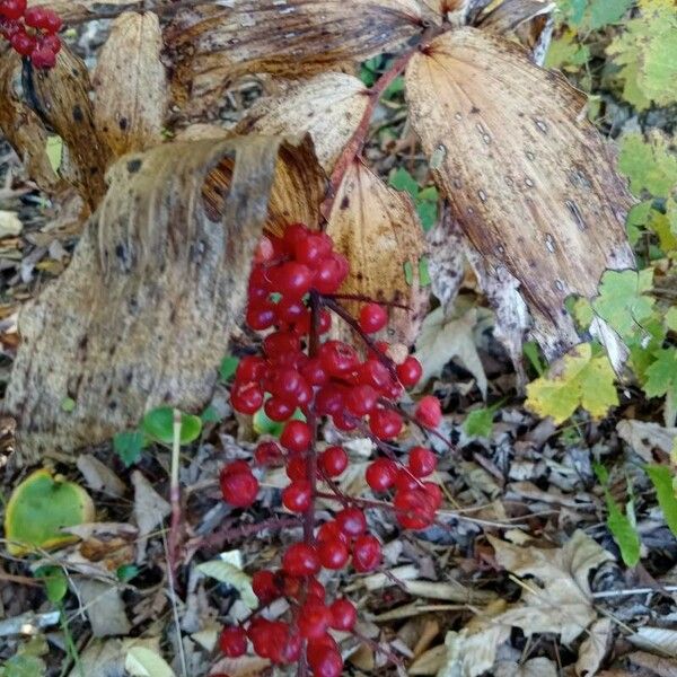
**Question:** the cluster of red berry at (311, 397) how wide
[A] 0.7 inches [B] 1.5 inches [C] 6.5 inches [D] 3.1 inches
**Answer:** B

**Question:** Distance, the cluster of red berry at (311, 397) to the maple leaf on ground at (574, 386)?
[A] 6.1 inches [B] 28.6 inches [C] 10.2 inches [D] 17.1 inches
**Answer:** A

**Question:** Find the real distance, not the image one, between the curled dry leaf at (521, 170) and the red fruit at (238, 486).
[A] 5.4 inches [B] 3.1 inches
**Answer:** B

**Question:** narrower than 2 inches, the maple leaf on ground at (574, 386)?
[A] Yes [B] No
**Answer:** A

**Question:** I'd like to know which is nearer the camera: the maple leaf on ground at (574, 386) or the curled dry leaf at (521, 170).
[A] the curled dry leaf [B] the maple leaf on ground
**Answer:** A

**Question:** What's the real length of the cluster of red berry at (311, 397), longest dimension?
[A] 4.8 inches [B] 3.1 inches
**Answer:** B

